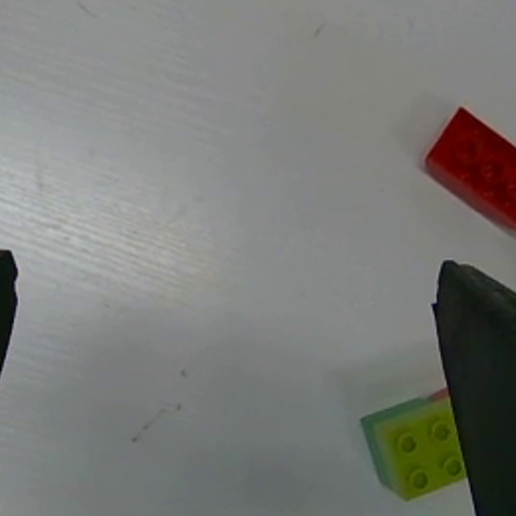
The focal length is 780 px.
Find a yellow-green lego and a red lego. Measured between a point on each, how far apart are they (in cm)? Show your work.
Yellow-green lego: pixel (413, 439), depth ≈ 33.7 cm
Red lego: pixel (475, 161), depth ≈ 37.8 cm
Gap in the image plane ≈ 12.8 cm
Depth gap = 37.8 - 33.7 = 4.1 cm
Straight-line distance = √(gap in the image plane² + depth gap²) = √(12.8² + 4.1²) = 13.4 cm
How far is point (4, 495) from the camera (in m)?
0.35
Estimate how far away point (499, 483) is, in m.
0.11
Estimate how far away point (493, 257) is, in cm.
39.4
